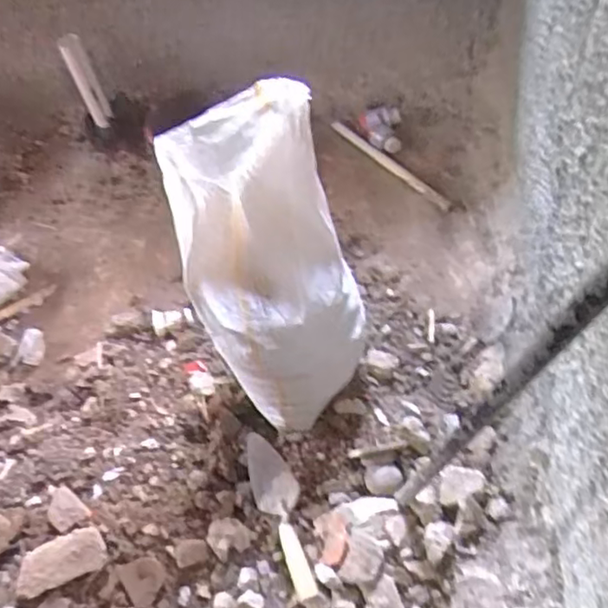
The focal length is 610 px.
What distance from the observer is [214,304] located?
3.254 ft

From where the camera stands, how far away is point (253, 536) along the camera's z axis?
1.070 metres

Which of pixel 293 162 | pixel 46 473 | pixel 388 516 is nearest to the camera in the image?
pixel 293 162

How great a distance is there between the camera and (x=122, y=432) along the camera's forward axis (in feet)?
3.952

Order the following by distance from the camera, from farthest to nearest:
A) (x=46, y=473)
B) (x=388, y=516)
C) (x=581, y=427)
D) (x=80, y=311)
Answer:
(x=80, y=311) > (x=46, y=473) > (x=388, y=516) > (x=581, y=427)

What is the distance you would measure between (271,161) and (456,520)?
0.664 meters

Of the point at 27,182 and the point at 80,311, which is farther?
the point at 27,182

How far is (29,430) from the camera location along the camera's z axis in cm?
123.2

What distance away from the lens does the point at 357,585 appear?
97.1 centimetres

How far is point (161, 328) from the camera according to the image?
1355mm

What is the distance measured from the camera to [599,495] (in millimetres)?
713

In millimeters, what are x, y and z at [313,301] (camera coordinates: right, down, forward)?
(16, -3, 976)

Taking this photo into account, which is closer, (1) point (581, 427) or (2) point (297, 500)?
(1) point (581, 427)

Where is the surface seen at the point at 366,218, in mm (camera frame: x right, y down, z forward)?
(147, -200, 1434)

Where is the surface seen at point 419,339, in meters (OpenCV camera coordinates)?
(0.229, 0.069, 1.211)

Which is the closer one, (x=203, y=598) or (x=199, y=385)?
(x=203, y=598)

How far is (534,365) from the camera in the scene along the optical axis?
1.850ft

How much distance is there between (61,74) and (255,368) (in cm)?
103.2

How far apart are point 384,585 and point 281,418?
0.341m

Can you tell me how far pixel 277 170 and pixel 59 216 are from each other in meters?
0.893

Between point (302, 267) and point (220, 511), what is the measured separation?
473 millimetres

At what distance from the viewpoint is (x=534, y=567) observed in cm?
97.4

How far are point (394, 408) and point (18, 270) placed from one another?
969 millimetres
